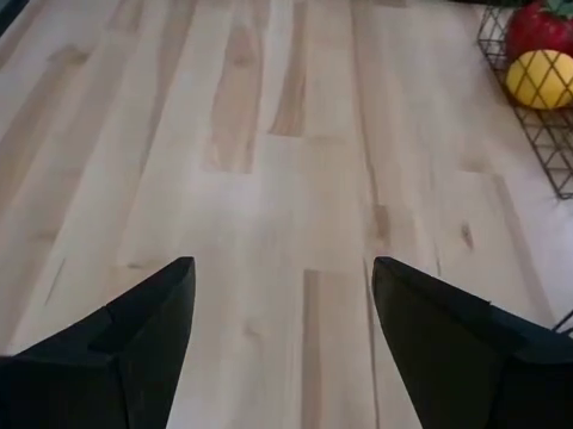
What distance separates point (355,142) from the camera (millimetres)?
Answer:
Roughly 356 mm.
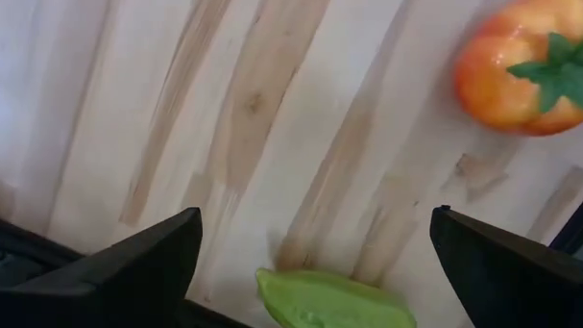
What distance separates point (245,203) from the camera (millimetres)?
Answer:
Roughly 248 mm.
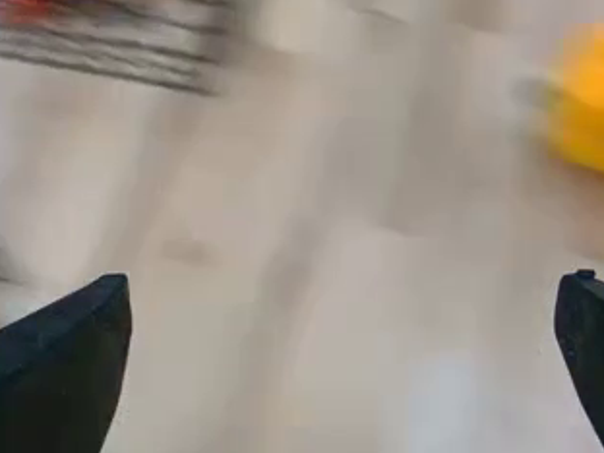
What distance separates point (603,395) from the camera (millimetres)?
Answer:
Roughly 96 mm.
